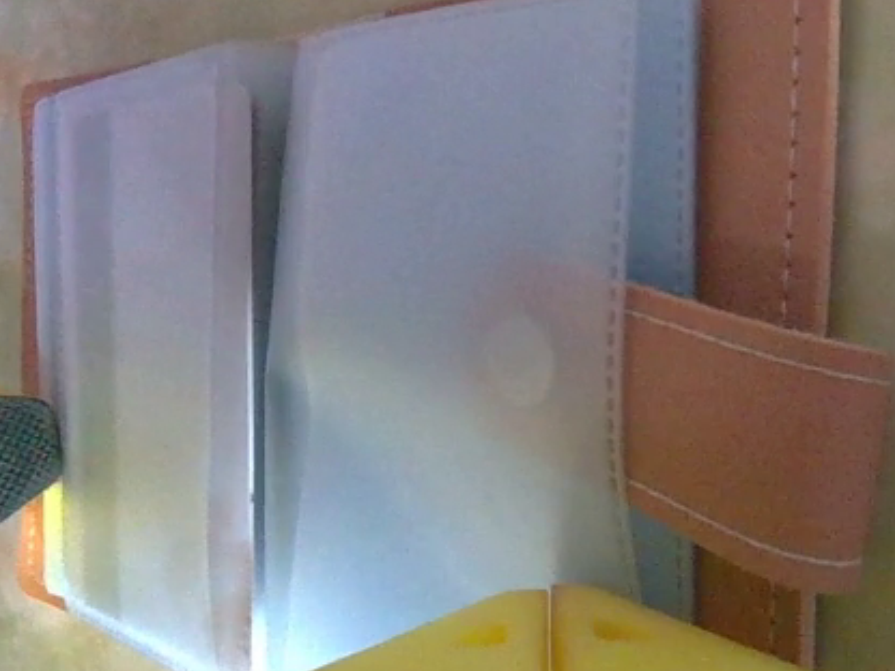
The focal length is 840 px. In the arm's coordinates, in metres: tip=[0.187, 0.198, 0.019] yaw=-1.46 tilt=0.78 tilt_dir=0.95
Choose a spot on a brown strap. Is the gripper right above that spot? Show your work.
Brown strap: at (756, 418)
Going straight down, the gripper lands at: (590, 609)
Offset right in the image ≈ 0.028 m
Offset up in the image ≈ 0.024 m
Image right, in the arm's axes = (cos(yaw), sin(yaw)) = (cos(-1.46), sin(-1.46)) = (0.111, -0.994)
Image up, in the arm's axes = (-sin(yaw), cos(yaw)) = (0.994, 0.111)
Move = offset right × image right + offset up × image up = 0.028 × (0.111, -0.994) + 0.024 × (0.994, 0.111) = (0.027, -0.025) m
Target = tip + move = (0.187, 0.198) + (0.027, -0.025) = (0.214, 0.173) m
Distance to move = √(0.027² + (-0.025)²) = 0.037 m
Lined up (within 0.02 m)? 0.037 ≥ 0.02, so no
